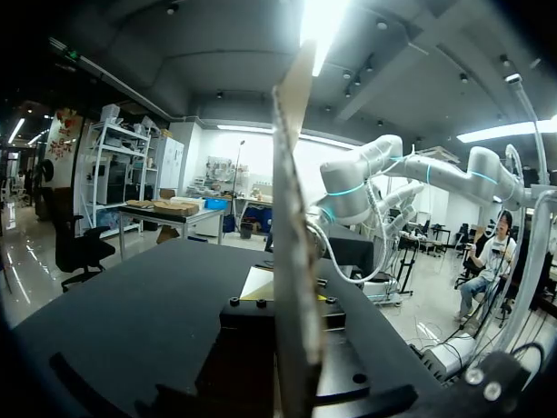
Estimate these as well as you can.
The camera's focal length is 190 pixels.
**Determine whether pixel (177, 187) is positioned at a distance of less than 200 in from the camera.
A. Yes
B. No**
A.

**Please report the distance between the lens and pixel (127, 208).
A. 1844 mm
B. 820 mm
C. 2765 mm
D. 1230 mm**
D.

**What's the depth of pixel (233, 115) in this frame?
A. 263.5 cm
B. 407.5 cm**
B.

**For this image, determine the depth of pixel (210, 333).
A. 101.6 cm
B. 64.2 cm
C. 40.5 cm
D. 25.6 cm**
D.

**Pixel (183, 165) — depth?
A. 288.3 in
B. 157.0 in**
B.

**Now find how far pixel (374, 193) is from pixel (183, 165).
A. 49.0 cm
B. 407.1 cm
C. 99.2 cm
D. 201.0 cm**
B.

